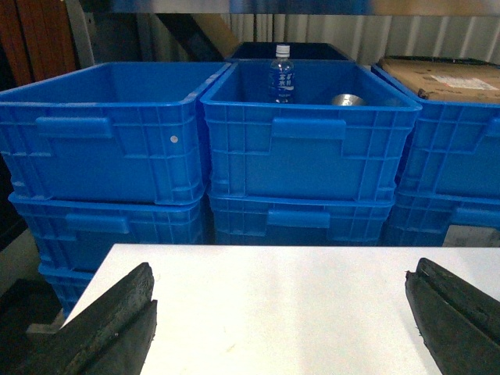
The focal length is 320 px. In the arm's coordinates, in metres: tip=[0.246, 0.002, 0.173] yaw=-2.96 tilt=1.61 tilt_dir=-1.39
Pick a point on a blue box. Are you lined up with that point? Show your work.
Blue box: pixel (311, 148)
Where the gripper would land if lowered vertically: below the image
Offset right in the image ≈ 0.075 m
Offset up in the image ≈ 0.369 m
Image right, in the arm's axes = (cos(yaw), sin(yaw)) = (cos(-2.96), sin(-2.96)) = (-0.984, -0.181)
Image up, in the arm's axes = (-sin(yaw), cos(yaw)) = (0.181, -0.984)
Move = offset right · image right + offset up · image up = 0.075 · (-0.984, -0.181) + 0.369 · (0.181, -0.984) = (-0.007, -0.377) m
Goal = tip + move = (0.246, 0.002) + (-0.007, -0.377) = (0.239, -0.375) m
Length of the move = √((-0.007)² + (-0.377)²) = 0.377 m
Lined up (within 0.02 m)? 0.377 ≥ 0.02, so no
